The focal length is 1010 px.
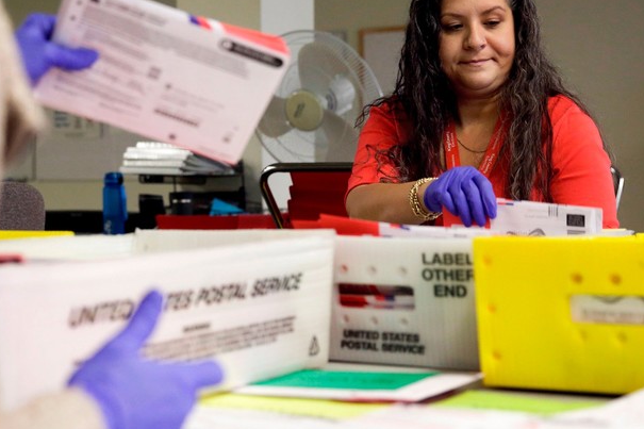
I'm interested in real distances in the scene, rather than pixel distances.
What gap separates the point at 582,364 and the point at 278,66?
47 centimetres

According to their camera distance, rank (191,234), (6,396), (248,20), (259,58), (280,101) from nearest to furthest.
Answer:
(6,396) → (259,58) → (191,234) → (280,101) → (248,20)

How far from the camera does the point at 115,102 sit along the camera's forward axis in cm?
105

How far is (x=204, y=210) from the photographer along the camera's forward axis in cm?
415

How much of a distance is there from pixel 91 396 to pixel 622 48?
15.2ft

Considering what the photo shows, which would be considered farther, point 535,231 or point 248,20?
point 248,20

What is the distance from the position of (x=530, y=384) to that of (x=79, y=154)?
214 inches

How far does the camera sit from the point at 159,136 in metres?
1.08

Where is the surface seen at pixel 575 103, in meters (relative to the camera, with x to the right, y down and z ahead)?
(0.58, -0.25, 2.32)

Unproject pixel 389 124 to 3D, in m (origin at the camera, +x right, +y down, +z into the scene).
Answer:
(0.16, -0.22, 2.43)

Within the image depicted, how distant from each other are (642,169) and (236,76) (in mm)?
4238

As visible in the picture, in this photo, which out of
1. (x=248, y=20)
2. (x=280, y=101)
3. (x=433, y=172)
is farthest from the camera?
(x=248, y=20)

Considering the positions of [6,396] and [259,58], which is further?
[259,58]

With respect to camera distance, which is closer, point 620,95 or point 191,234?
point 191,234

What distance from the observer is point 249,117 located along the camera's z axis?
1090 millimetres

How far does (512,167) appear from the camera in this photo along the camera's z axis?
2.19 metres

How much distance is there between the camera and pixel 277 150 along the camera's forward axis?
3665 mm

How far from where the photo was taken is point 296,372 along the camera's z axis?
1.21 m

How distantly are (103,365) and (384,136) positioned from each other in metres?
1.67

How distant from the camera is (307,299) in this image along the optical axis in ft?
3.99

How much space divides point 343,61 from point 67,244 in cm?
244

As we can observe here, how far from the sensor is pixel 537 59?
90.8 inches

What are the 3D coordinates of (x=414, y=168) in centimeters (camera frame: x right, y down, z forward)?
(21, -11, 233)
